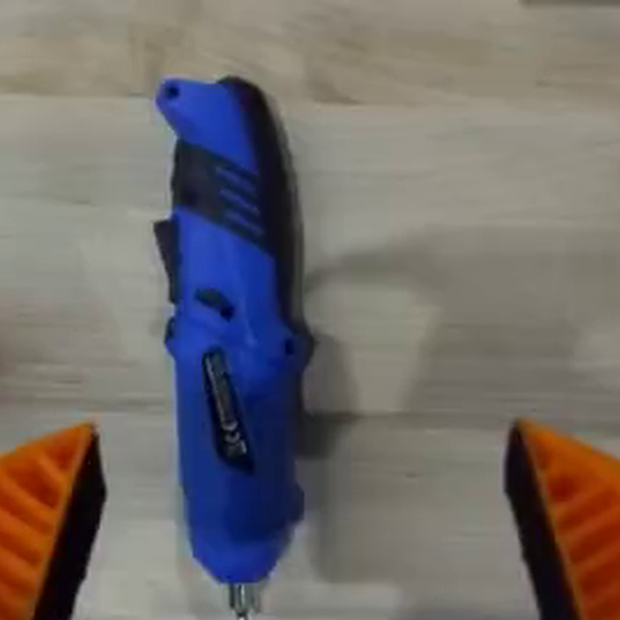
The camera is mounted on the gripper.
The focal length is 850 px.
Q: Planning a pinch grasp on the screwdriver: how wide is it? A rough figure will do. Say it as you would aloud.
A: Fifty-six millimetres
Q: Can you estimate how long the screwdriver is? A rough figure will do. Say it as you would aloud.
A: One hundred ninety-eight millimetres
